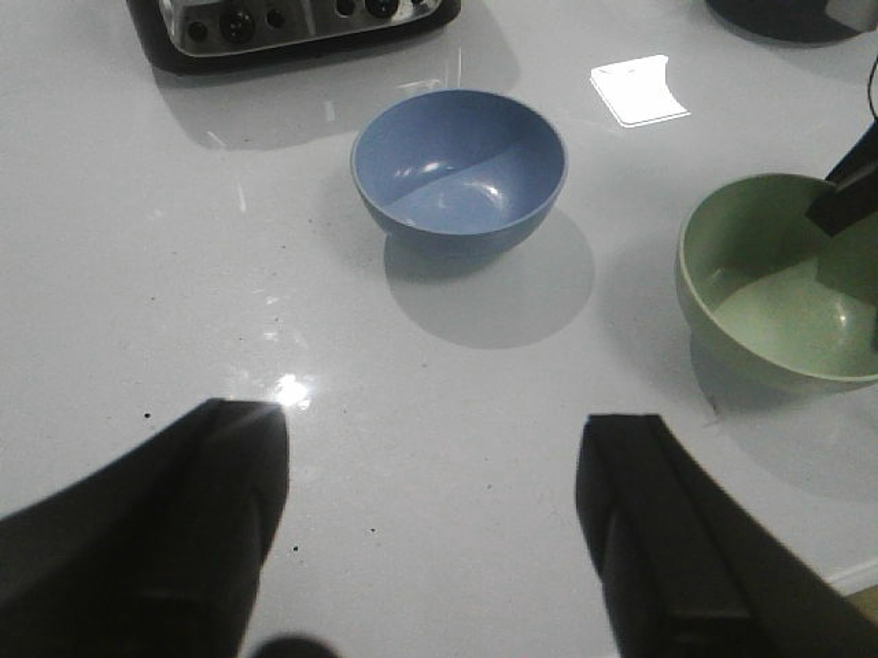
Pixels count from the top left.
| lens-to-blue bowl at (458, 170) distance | 48.1 cm |
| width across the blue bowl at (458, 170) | 13.0 cm |
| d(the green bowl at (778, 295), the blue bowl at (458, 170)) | 22.3 cm |
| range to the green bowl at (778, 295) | 40.8 cm |
